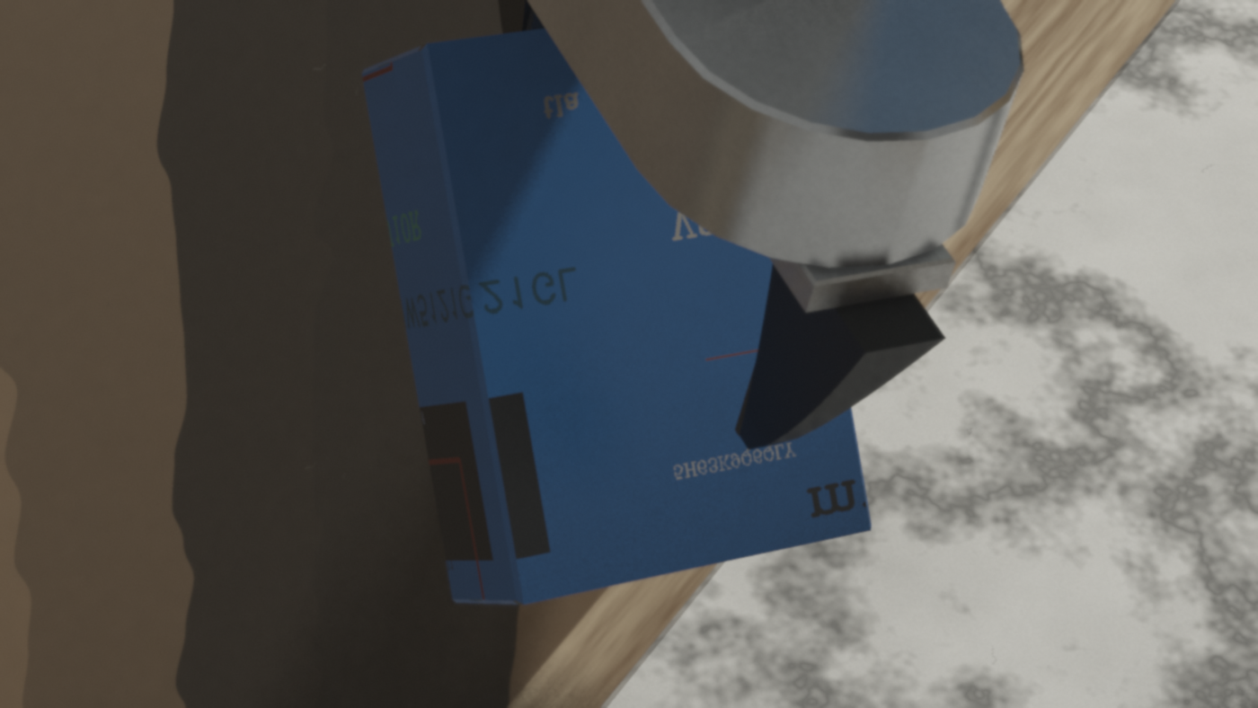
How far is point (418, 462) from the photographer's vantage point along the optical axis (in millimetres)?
1603

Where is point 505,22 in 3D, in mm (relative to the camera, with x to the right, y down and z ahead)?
(-22, -58, 543)

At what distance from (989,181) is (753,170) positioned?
1877mm

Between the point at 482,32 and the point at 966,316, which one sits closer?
the point at 966,316

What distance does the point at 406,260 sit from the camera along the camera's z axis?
0.52 meters

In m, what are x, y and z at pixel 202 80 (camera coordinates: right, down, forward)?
(-0.166, -0.107, 1.216)

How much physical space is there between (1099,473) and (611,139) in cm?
35.4

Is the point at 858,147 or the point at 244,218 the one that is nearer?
the point at 858,147

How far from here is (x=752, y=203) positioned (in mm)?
436

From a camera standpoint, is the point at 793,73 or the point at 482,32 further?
the point at 482,32

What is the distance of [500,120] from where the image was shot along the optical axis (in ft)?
1.65

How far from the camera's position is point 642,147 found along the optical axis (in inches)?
17.58

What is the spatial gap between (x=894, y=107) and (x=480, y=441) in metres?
0.10

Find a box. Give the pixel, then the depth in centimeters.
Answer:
(577, 340), 50.6 centimeters

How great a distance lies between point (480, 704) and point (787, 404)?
4.661 feet

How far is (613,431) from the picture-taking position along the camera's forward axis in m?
0.51

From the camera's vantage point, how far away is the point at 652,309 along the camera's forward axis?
1.681ft

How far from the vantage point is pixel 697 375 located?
515mm
